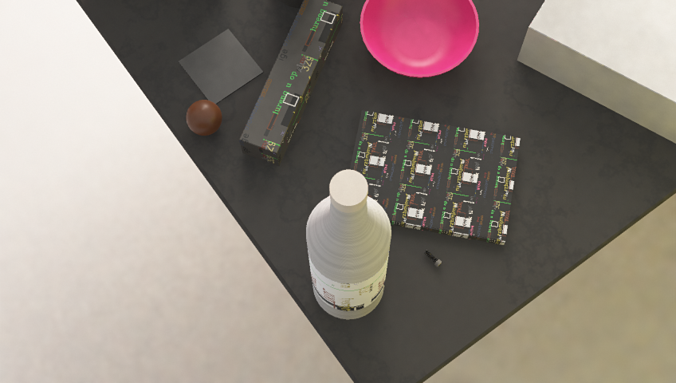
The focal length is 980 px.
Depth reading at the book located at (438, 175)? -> The distance from the camera to the book located at (438, 175) is 1070 mm.
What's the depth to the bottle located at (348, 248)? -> The bottle located at (348, 248) is at a depth of 828 mm.
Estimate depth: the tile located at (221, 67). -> The tile located at (221, 67) appears at a camera distance of 1128 mm.
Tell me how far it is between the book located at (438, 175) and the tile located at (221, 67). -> The estimated distance from the tile located at (221, 67) to the book located at (438, 175) is 281 mm.
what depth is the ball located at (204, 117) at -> In this image, the depth of the ball located at (204, 117) is roughly 1067 mm.
